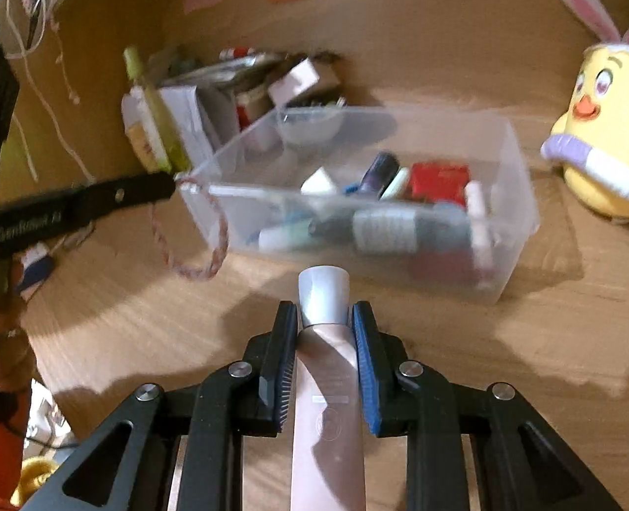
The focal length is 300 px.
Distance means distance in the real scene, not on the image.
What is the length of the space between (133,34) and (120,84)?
105mm

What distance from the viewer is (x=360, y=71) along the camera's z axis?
0.358m

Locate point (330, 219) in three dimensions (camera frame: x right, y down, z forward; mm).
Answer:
(10, -23, 193)

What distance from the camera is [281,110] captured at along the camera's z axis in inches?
12.60

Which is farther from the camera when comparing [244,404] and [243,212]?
[243,212]

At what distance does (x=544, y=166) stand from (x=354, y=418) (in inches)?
14.39

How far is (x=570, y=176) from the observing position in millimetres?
210

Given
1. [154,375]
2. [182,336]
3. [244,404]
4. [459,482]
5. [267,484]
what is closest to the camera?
[459,482]

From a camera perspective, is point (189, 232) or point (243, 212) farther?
point (189, 232)

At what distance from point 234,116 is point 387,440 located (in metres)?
0.391

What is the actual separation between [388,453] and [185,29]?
25.27 inches

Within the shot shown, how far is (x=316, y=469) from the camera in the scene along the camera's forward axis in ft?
0.250

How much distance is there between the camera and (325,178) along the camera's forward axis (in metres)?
0.247

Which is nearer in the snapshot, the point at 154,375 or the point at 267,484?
the point at 267,484

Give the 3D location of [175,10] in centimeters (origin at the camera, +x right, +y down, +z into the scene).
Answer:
(-25.9, -44.0, 37.8)

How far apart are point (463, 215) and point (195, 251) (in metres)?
0.248

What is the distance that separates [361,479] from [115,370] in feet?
0.721

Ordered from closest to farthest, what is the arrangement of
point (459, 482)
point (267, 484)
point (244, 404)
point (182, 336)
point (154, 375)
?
point (459, 482) < point (244, 404) < point (267, 484) < point (154, 375) < point (182, 336)

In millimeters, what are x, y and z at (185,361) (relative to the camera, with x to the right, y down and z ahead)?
(-95, 79, 202)

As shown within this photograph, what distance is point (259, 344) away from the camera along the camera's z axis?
0.314 feet

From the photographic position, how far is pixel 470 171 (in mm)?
275

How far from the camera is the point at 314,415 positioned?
88 mm

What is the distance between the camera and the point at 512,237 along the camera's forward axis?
0.140 meters
